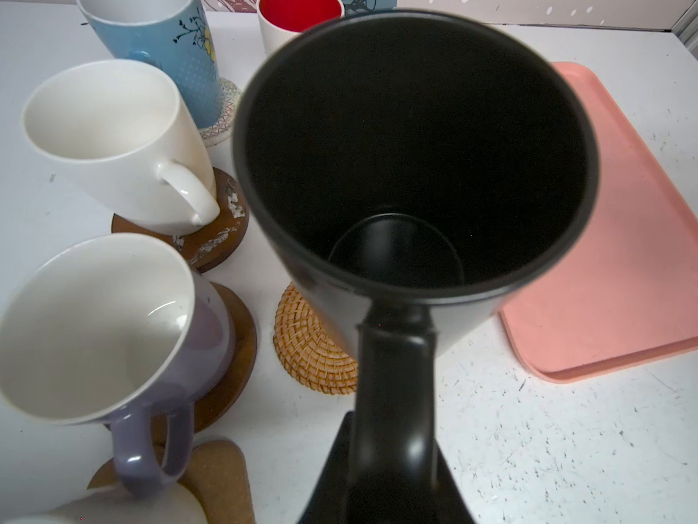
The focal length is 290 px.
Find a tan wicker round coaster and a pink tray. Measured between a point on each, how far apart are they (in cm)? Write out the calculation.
Tan wicker round coaster: pixel (313, 359), depth ≈ 23.3 cm
Pink tray: pixel (644, 295), depth ≈ 29.7 cm
Difference across the image ≈ 32.2 cm
Depth difference = 29.7 − 23.3 = 6.4 cm
Straight-line distance = √(difference across the image² + depth difference²) = √(32.2² + 6.4²) = 32.8 cm
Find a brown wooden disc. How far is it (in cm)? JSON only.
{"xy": [205, 248], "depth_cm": 25.4}
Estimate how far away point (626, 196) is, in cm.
35.0
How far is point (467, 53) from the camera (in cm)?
8.5
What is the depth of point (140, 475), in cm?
13.3
